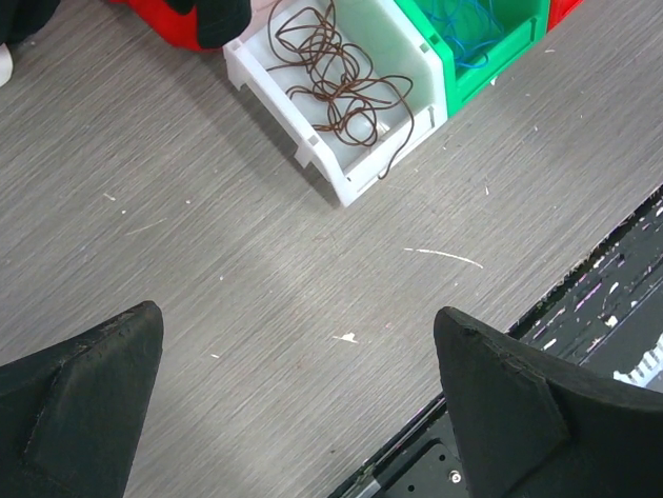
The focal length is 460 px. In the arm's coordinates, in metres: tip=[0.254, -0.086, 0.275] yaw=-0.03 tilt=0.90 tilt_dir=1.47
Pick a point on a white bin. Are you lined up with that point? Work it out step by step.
White bin: at (377, 26)
Where the gripper would land, going straight down: (273, 281)
Gap right in the image ≈ 0.079 m
Gap up in the image ≈ 0.205 m
Image right, in the arm's axes = (cos(yaw), sin(yaw)) = (cos(-0.03), sin(-0.03)) = (1.000, -0.030)
Image up, in the arm's axes = (-sin(yaw), cos(yaw)) = (0.030, 1.000)
Move = gap right × image right + gap up × image up = 0.079 × (1.000, -0.030) + 0.205 × (0.030, 1.000) = (0.085, 0.203) m
New position = tip + move = (0.254, -0.086) + (0.085, 0.203) = (0.339, 0.117) m
Distance to move = √(0.085² + 0.203²) = 0.220 m
Lined up (within 0.02 m)? 0.220 ≥ 0.02, so no
